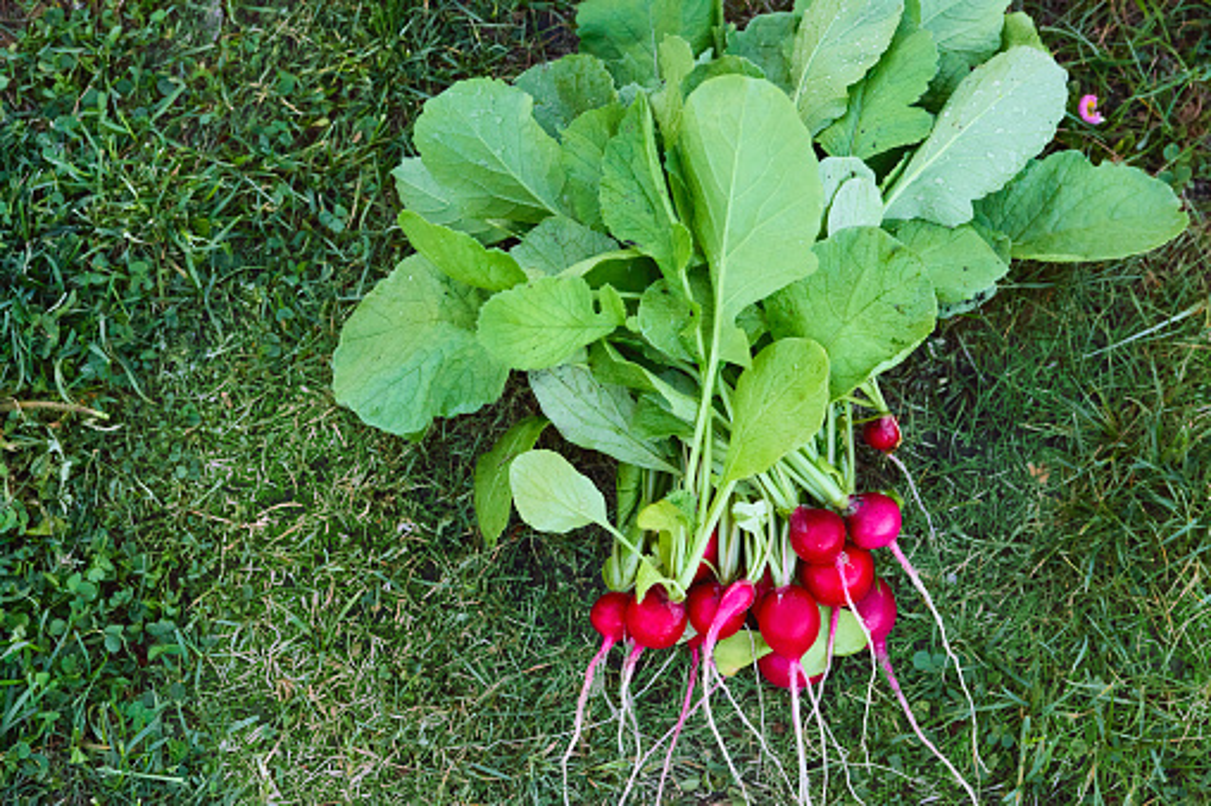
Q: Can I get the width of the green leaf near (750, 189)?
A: about 4.7 cm
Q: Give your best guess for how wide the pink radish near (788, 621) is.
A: about 2.5 cm
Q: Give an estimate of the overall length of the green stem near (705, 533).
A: about 4.7 cm
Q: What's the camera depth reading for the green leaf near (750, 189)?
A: about 40.5 cm
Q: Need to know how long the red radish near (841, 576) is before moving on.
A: about 3.0 cm
